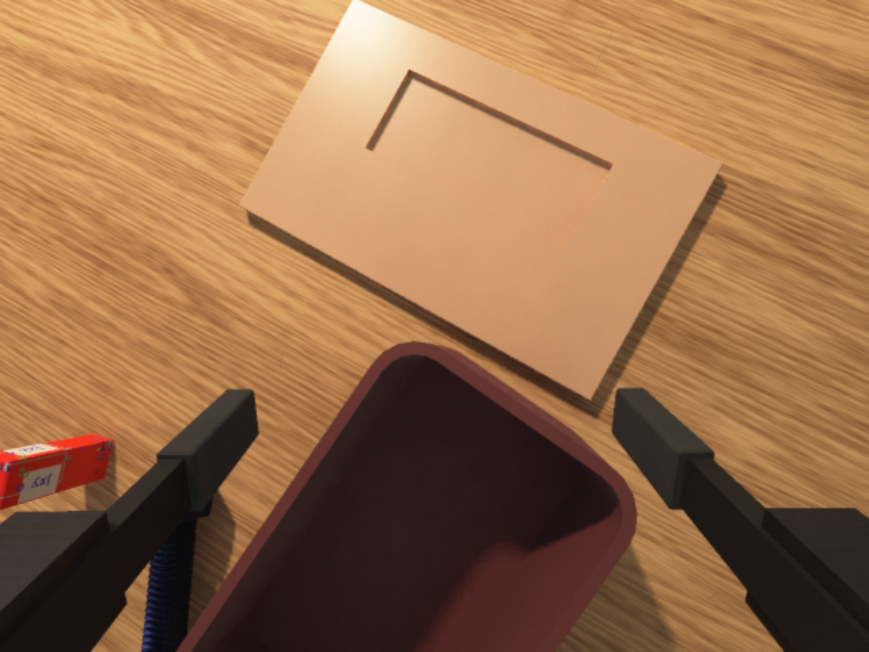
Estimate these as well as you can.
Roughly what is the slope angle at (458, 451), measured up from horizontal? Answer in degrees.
0°
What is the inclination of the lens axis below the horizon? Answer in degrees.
81°
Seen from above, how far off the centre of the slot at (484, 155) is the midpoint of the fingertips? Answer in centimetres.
11.8cm
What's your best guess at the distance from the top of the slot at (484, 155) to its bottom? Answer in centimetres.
0.4cm
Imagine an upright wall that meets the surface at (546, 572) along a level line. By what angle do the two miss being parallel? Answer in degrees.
0°
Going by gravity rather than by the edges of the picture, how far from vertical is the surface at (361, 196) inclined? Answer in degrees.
90°
